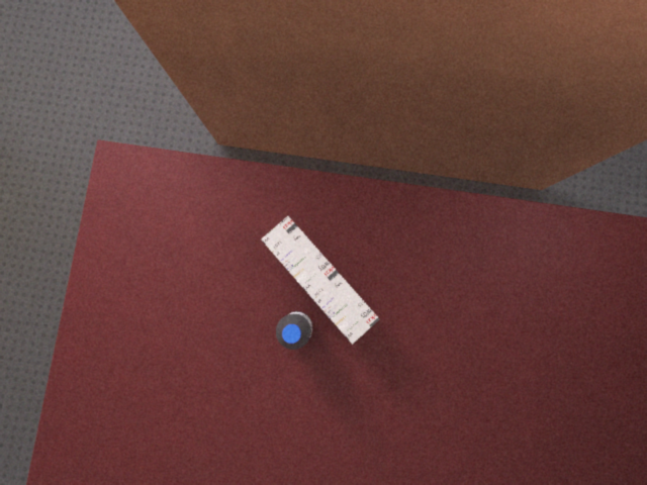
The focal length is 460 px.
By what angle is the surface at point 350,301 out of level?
About 0°.
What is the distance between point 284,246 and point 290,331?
About 6 inches.
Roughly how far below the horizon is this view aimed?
About 84°.
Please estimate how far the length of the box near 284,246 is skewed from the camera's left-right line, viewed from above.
About 49°.
